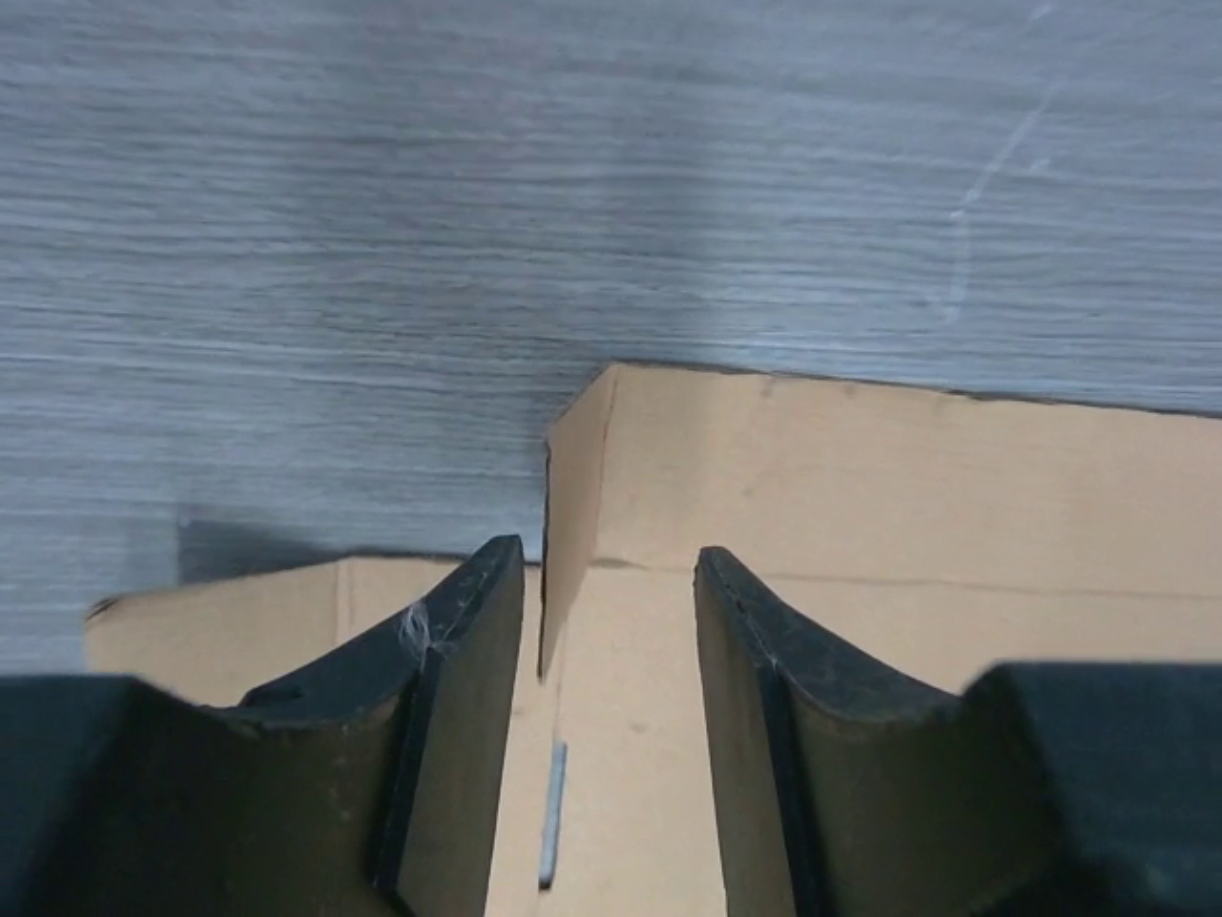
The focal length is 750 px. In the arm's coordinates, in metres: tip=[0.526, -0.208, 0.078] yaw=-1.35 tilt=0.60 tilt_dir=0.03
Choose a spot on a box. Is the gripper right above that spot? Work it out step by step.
Box: pixel (961, 533)
Spot straight below the gripper: (576, 465)
Error right in the image ≈ 0.116 m
Error up in the image ≈ -0.024 m
Image right, in the arm's axes = (cos(yaw), sin(yaw)) = (cos(-1.35), sin(-1.35)) = (0.219, -0.976)
Image up, in the arm's axes = (-sin(yaw), cos(yaw)) = (0.976, 0.219)
Move = error right * image right + error up * image up = 0.116 * (0.219, -0.976) + (-0.024) * (0.976, 0.219) = (0.002, -0.118) m
Goal = tip + move = (0.526, -0.208) + (0.002, -0.118) = (0.528, -0.326) m
Distance to move = sqrt(0.002^2 + (-0.118)^2) = 0.118 m
Lined up (within 0.02 m)? 0.118 >= 0.02, so no
